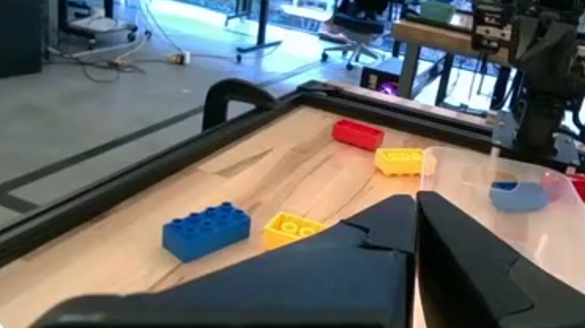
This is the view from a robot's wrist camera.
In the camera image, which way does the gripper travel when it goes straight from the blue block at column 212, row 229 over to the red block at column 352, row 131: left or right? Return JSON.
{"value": "right"}
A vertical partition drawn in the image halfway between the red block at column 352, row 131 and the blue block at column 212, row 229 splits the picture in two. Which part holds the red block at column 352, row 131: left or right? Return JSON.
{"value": "right"}
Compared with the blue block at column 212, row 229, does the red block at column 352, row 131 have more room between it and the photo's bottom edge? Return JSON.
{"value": "yes"}
